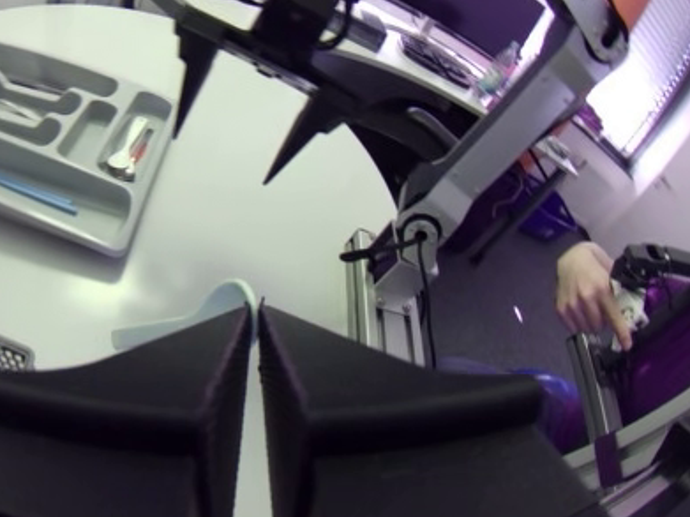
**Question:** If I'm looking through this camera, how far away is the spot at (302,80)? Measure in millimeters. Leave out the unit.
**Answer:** 282

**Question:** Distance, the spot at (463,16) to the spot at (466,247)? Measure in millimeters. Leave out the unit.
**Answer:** 1123

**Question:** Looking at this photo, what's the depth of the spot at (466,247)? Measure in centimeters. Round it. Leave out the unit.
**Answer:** 203

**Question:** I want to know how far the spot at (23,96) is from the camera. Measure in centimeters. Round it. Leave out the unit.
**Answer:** 38

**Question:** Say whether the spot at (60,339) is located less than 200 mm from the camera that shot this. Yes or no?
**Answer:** No.

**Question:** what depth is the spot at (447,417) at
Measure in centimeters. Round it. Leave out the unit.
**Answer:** 4

